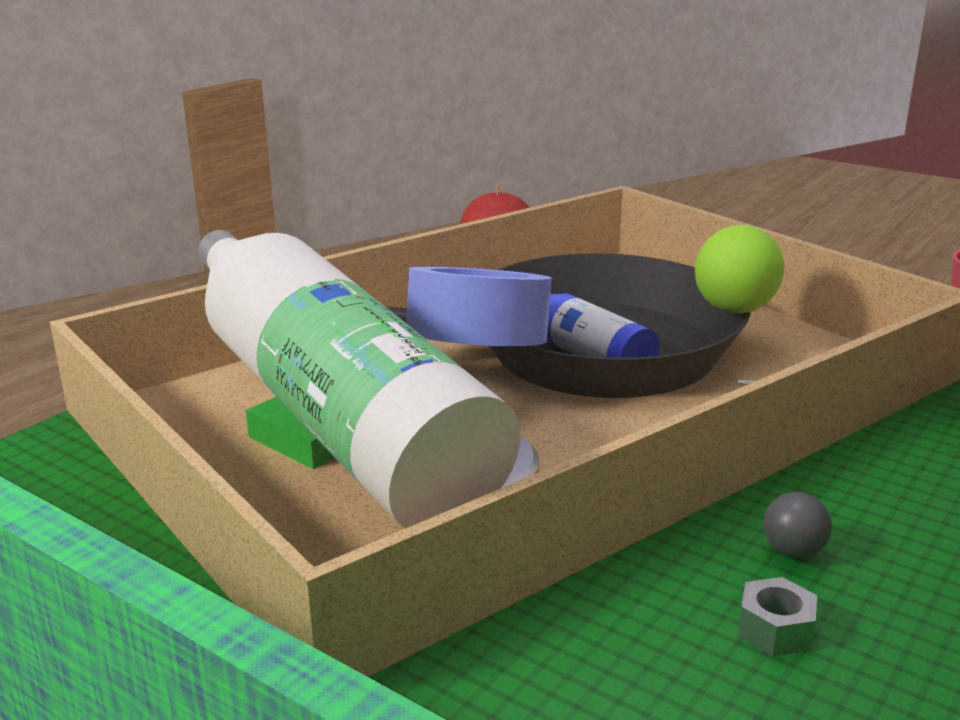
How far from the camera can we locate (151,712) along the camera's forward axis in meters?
0.37

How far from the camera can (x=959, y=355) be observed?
0.84 meters

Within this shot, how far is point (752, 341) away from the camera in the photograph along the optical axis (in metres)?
0.92

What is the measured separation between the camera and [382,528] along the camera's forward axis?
0.66 m

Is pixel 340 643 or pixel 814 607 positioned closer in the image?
pixel 340 643

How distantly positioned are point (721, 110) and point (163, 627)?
490.3 cm

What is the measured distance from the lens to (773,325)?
0.95 metres

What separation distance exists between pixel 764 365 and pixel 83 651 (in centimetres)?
63.3

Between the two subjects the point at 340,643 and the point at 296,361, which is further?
the point at 296,361

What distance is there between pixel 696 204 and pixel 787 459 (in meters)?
3.96

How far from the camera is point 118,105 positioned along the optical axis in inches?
135.82

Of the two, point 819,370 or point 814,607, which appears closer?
point 814,607

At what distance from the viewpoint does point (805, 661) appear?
21.75 inches

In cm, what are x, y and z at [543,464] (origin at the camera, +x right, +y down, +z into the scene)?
(4.5, 7.3, 73.1)

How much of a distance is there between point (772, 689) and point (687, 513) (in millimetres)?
159

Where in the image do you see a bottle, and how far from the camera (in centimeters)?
(596, 330), 83.9 centimeters

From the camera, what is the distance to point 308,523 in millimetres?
667

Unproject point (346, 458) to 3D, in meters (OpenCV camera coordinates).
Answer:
(-0.074, 0.055, 0.578)
